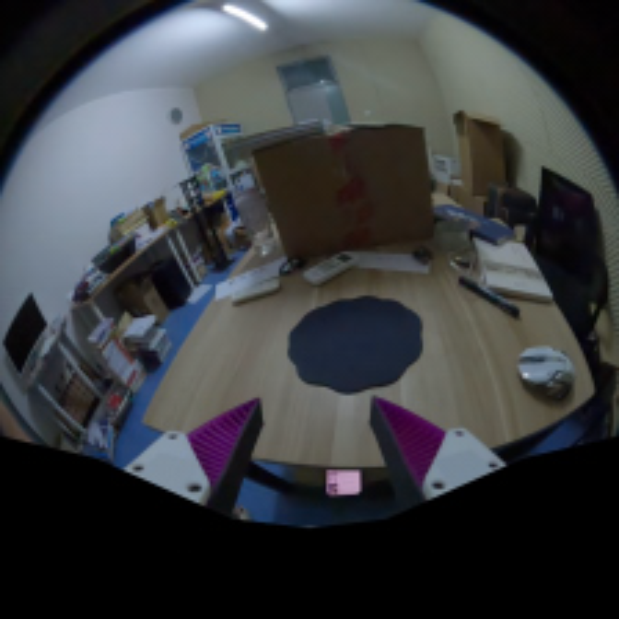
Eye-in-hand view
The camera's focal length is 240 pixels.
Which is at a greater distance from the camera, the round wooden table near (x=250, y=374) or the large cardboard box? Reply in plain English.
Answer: The large cardboard box, it's more distant.
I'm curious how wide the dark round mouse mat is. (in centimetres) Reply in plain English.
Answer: Something like 21.1 centimetres.
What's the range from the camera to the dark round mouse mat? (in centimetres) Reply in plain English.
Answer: It's about 36.9 centimetres away.
